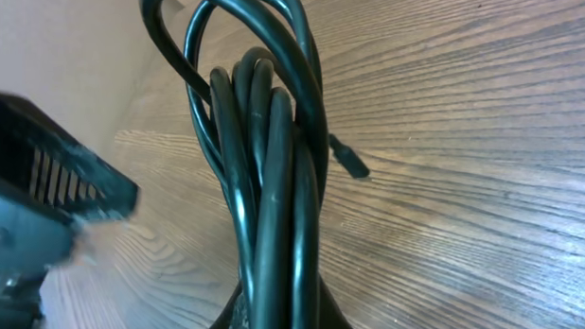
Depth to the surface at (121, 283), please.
47.2cm

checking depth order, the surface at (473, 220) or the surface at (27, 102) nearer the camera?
the surface at (27, 102)

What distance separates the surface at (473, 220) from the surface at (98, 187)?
21.1cm

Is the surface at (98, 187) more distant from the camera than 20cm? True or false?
false

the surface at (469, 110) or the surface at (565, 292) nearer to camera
the surface at (565, 292)

